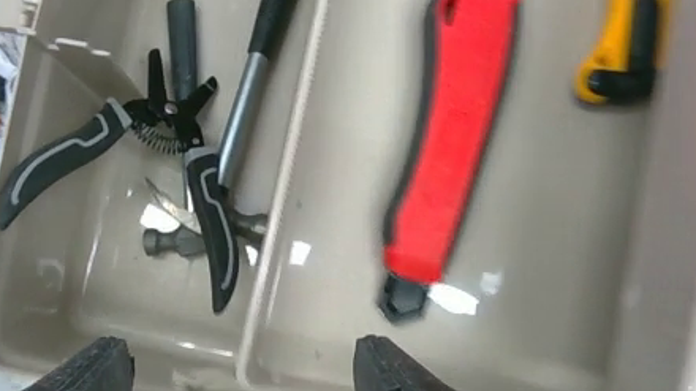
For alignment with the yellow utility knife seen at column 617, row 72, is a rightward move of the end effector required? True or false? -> True.
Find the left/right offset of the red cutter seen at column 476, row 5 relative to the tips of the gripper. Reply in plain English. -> Relative to the jaws, the side-to-side position of the red cutter is 9.4 centimeters right.
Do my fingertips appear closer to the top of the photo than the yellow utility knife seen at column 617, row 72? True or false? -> False.
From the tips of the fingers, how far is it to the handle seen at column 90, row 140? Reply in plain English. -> The gap from the gripper tips to the handle seen at column 90, row 140 is around 22.2 centimeters.
